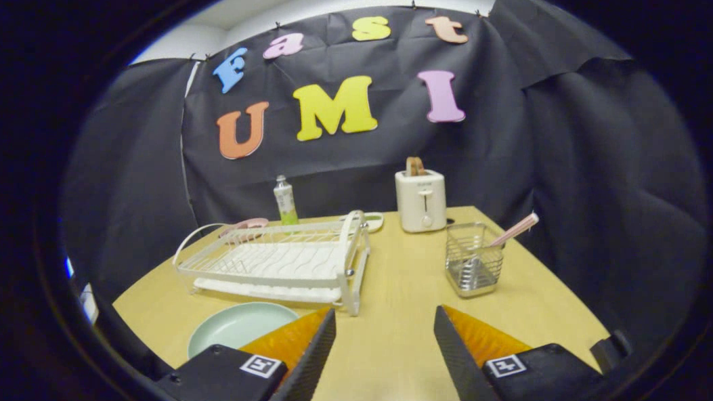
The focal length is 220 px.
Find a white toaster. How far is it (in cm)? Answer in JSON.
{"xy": [421, 200], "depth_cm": 55.0}
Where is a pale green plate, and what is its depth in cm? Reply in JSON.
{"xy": [237, 325], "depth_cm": 24.0}
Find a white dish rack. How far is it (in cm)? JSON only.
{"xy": [280, 261], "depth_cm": 44.5}
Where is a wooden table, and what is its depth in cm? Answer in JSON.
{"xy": [395, 355], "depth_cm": 21.0}
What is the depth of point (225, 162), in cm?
78.2
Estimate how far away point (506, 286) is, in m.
0.321
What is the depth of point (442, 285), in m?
0.355
